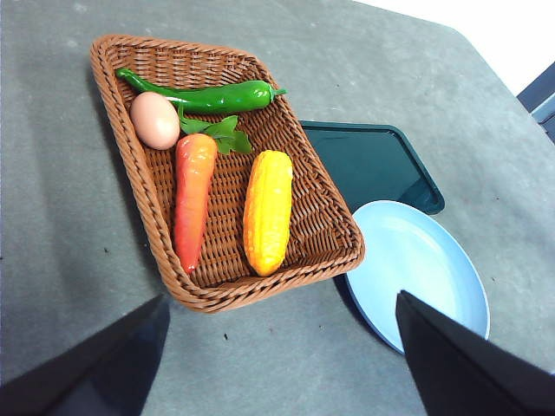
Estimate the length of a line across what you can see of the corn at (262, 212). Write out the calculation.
True size ~ 4.5 cm
Edge pixels: (244, 211), (291, 215)
Apparent size = sqrt((291 - 244)**2 + (215 - 211)**2) = 47 px
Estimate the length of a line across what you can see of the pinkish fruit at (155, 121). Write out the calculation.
True size ~ 5.8 cm
Edge pixels: (145, 92), (166, 149)
Apparent size = sqrt((166 - 145)**2 + (149 - 92)**2) = 61 px
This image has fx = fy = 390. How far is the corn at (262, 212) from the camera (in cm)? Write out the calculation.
Depth = focal length * true size / apparent size = 390 * 4.5 / 47 = 37.3 cm
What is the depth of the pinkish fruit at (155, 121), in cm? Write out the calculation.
Depth = focal length * true size / apparent size = 390 * 5.8 / 61 = 37.1 cm
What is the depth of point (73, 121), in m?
0.392
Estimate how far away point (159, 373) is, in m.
0.301
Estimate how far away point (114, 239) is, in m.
0.343
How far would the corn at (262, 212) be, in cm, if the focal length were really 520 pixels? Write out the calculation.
Depth = focal length * true size / apparent size = 520 * 4.5 / 47 = 49.8 cm
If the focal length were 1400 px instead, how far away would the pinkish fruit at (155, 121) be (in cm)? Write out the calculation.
Depth = focal length * true size / apparent size = 1400 * 5.8 / 61 = 133.1 cm
